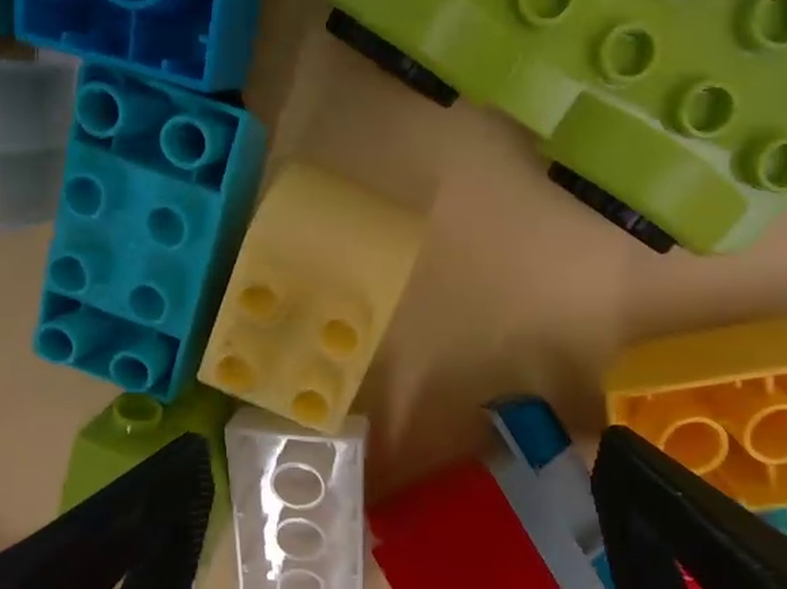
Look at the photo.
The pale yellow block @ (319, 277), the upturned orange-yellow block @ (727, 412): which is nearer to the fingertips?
The pale yellow block
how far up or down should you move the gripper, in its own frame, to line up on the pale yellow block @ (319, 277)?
Up by 2.4 cm
